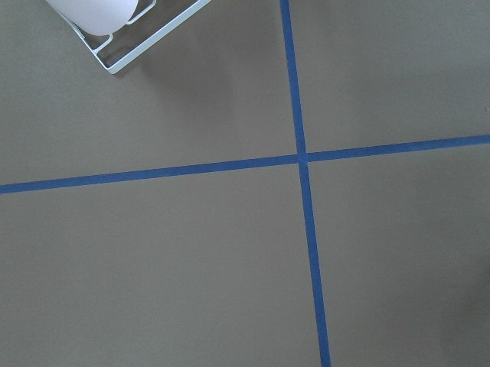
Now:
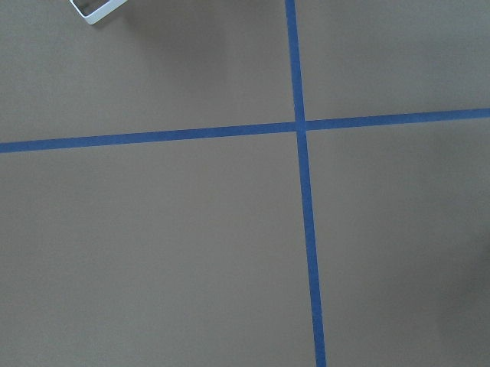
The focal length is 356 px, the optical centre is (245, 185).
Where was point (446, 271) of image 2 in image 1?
[447, 292]
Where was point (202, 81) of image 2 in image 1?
[211, 120]
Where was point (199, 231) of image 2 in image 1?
[211, 257]
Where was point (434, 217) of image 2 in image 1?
[433, 241]
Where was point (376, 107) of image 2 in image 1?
[373, 138]
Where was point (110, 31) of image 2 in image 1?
[129, 79]
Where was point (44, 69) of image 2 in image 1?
[72, 114]
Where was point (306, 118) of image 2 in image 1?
[307, 151]
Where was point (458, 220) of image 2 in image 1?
[457, 243]
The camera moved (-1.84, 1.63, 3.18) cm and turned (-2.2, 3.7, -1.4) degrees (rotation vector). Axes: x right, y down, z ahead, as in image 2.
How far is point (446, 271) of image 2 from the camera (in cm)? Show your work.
In image 1: (447, 292)
Lens distortion: small
Corrected for the turn = (447, 292) rotated by (2.2, -3.7, 1.4) degrees = (413, 278)
Disparity in x = 413 - 446 = -33 px
Pixels from centre = 413 - 245 = 168 px
Depth = (focal length * move right - pixels from centre * move ahead) / disparity = (356 * (-1.84) - 168 * 3.18) / (-33) = (-655.04 - 534.24) / (-33) = -1189.28 / (-33) = 36.0 cm
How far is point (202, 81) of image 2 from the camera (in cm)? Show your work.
In image 1: (211, 120)
Lens distortion: small
Corrected for the turn = (211, 120) rotated by (2.2, -3.7, 1.4) degrees = (189, 104)
Disparity in y = 104 - 81 = 23 px
Pixels from centre = 104 - 185 = -81 px
Depth = (focal length * move down - pixels from centre * move ahead) / disparity = (356 * 1.63 - (-81) * 3.18) / 23 = (580.28 - (-257.58)) / 23 = 837.86 / 23 = 36.4 cm
